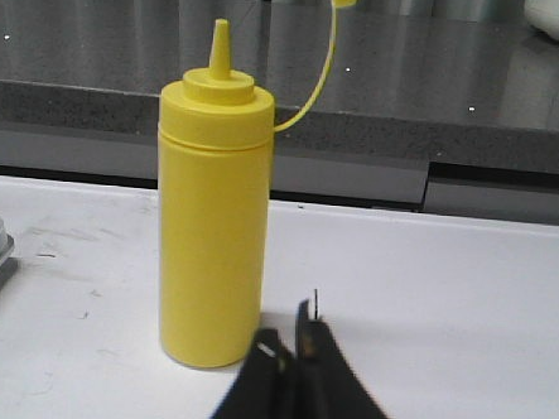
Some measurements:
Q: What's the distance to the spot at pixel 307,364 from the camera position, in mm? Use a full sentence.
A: In this image, the depth of the spot at pixel 307,364 is roughly 95 mm.
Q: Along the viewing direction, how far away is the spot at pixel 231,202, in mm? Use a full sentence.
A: The depth of the spot at pixel 231,202 is 326 mm.
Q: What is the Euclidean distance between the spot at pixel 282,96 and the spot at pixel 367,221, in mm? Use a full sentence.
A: distance from the spot at pixel 282,96 to the spot at pixel 367,221 is roughly 142 mm
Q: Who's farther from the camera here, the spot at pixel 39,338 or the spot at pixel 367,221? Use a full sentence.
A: Ranking the spot at pixel 39,338 and the spot at pixel 367,221 by depth, the farther comes out as the spot at pixel 367,221.
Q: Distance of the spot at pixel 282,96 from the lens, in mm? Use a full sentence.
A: The estimated depth of the spot at pixel 282,96 from the camera is 582 mm.
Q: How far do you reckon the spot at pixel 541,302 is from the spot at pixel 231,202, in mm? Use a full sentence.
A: The distance from the spot at pixel 541,302 to the spot at pixel 231,202 is 279 mm.
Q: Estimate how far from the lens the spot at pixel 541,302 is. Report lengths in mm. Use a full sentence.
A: The camera is separated from the spot at pixel 541,302 by 475 mm.
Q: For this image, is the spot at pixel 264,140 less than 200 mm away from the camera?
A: no
